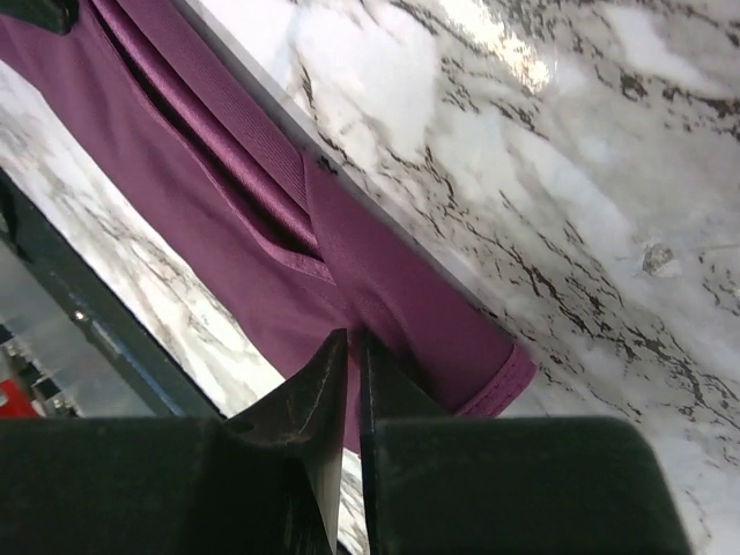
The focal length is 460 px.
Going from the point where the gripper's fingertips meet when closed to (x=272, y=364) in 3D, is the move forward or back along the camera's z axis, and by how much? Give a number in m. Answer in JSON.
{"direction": "forward", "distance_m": 0.034}

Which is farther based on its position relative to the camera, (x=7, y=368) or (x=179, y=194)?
(x=7, y=368)

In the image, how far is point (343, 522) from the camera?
273mm

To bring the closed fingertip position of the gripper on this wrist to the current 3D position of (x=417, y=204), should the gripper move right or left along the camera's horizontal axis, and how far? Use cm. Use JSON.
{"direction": "right", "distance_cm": 1.8}

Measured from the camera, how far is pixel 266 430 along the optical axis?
0.235 ft

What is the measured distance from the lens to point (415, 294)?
121 millimetres

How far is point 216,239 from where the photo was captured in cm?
16.5

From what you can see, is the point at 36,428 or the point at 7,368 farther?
the point at 7,368

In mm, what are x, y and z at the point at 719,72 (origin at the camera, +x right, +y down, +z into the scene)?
(54, -32, 70)

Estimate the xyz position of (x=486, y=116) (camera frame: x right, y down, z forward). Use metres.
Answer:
(0.024, -0.034, 0.095)

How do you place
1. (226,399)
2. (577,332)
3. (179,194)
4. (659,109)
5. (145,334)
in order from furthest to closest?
(145,334), (226,399), (179,194), (577,332), (659,109)

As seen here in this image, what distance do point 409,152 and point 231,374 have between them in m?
0.191

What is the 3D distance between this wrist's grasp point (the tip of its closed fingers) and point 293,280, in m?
0.029

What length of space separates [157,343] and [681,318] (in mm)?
314

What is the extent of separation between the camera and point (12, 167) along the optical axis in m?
0.303

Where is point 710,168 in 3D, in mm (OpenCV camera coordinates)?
(58, -19, 77)

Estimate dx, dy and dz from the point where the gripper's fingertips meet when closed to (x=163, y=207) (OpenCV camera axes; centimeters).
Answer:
(-7.3, -4.7, 2.2)

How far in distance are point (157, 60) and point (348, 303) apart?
0.095m

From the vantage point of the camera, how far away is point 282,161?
12.9cm

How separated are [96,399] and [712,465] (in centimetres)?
63.7

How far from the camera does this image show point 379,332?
131 mm

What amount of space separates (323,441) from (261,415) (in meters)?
0.016

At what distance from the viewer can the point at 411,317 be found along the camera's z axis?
121 mm

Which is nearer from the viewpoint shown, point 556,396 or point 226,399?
point 556,396

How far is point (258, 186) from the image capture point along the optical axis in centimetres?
13.5

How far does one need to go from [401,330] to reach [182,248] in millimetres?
103

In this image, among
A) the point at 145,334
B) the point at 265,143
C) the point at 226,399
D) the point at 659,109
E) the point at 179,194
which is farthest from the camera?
the point at 145,334
